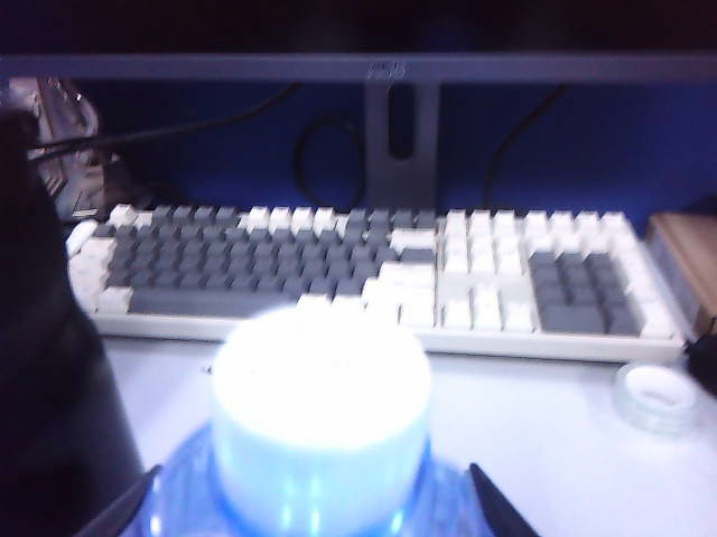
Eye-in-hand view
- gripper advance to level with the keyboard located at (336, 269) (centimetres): 25.3
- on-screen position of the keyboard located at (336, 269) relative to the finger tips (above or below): above
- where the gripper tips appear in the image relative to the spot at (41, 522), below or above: above
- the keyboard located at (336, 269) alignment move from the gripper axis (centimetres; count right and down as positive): (-1.7, 11.3)
